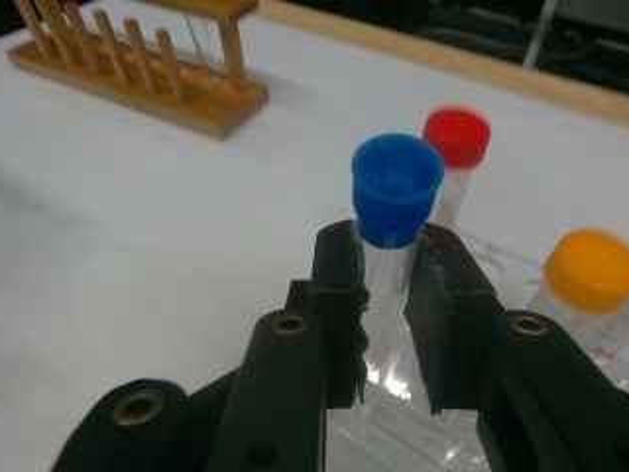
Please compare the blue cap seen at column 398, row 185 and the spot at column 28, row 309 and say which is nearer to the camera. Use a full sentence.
The blue cap seen at column 398, row 185 and the spot at column 28, row 309 differ in depth, and the closer of them is the blue cap seen at column 398, row 185.
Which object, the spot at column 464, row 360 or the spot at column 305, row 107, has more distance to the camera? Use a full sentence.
Between the spot at column 464, row 360 and the spot at column 305, row 107, the more distant from the lens is the spot at column 305, row 107.
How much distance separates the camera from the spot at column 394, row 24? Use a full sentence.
The spot at column 394, row 24 appears at a camera distance of 1.568 m.
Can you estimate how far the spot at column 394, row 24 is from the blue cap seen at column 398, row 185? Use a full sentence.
The real-world distance between the blue cap seen at column 398, row 185 and the spot at column 394, row 24 is approximately 1.716 m.
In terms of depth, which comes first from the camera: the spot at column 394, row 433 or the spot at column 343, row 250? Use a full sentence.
Comparing the spot at column 394, row 433 with the spot at column 343, row 250, the nearer to the camera is the spot at column 343, row 250.
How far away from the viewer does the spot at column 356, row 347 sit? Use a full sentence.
The z-distance from the camera to the spot at column 356, row 347 is 0.079 m.
